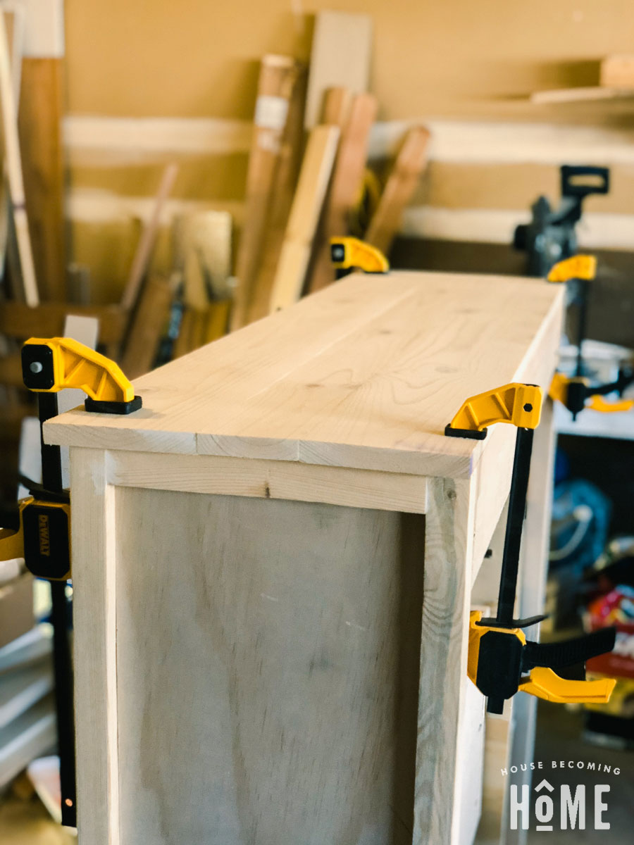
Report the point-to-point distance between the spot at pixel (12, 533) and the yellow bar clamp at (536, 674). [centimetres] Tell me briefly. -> roughly 49.9 cm
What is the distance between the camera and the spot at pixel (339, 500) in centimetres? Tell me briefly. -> Depth: 110.3 cm.
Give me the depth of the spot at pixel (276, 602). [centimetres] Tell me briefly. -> 114.6 cm or so.
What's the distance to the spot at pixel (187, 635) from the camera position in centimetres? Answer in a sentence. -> The depth is 116.7 cm.
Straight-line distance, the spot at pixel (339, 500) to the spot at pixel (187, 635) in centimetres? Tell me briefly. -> approx 18.8 cm
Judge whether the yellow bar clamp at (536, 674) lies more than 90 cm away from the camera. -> yes
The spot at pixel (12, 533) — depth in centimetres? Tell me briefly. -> 127.4 cm from the camera.
